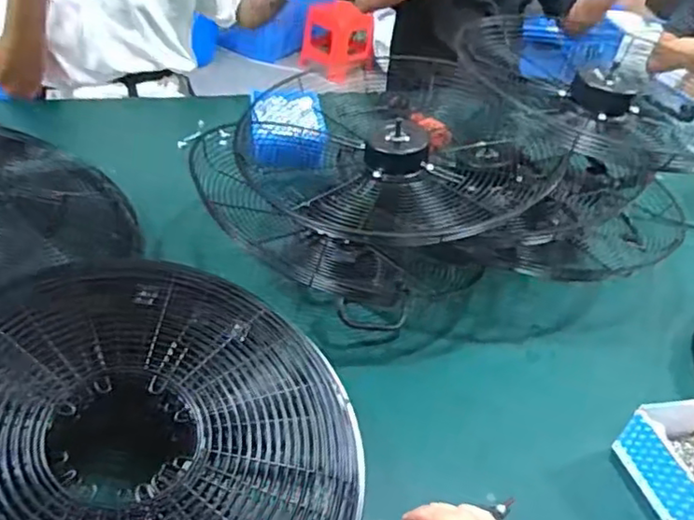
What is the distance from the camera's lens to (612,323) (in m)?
0.956

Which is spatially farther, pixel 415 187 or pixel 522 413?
pixel 415 187

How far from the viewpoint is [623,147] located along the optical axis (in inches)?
39.90

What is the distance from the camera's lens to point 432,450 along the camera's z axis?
70.3cm

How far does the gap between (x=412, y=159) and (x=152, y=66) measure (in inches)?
36.78

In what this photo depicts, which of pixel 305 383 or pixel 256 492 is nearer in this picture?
pixel 256 492

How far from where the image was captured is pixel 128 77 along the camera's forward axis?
1554 millimetres

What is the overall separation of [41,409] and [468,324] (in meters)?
0.594

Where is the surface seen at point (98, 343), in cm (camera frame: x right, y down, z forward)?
(-23.1, 7.9, 56.0)

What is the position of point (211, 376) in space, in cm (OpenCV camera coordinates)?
(-12.9, 11.2, 57.3)

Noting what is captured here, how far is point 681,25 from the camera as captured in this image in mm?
2043

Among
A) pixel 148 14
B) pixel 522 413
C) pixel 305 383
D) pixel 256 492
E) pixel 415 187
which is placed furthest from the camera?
pixel 148 14

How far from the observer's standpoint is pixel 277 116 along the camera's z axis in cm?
129.7

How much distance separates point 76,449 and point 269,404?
0.214m

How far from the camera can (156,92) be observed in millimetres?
1621

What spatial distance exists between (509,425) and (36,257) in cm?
69.7

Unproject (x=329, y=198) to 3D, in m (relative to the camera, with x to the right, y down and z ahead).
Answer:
(-0.027, -0.082, 0.908)

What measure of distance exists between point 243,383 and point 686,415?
52.9 centimetres

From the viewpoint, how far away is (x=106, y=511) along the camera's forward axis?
467mm

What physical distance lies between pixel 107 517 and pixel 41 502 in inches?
2.13

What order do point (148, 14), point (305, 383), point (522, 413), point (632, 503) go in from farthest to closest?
point (148, 14)
point (522, 413)
point (632, 503)
point (305, 383)

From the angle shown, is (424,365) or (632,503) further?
(424,365)

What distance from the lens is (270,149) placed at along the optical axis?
1.191m
